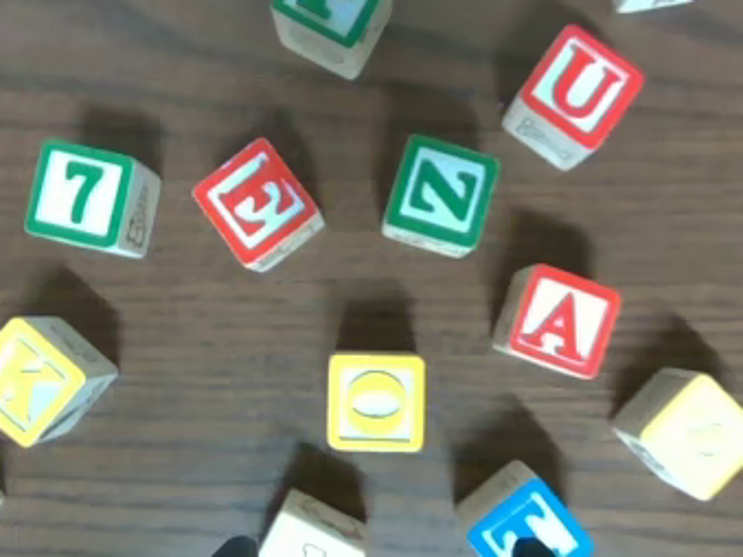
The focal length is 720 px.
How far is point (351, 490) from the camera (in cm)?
25.2
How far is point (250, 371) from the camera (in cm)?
25.1
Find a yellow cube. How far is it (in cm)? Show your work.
Position in the image: (684, 426)
Opposite edges: (645, 388), (733, 476)
Apparent span = √((733 - 645)² + (476 - 388)²) = 124 px
Physical span ≈ 3.8 cm
Depth = focal length × physical span / apparent span = 720 × 3.8 / 124 = 22.1 cm
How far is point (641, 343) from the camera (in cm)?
25.3
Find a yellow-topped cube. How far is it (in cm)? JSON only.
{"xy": [36, 380], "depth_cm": 22.0}
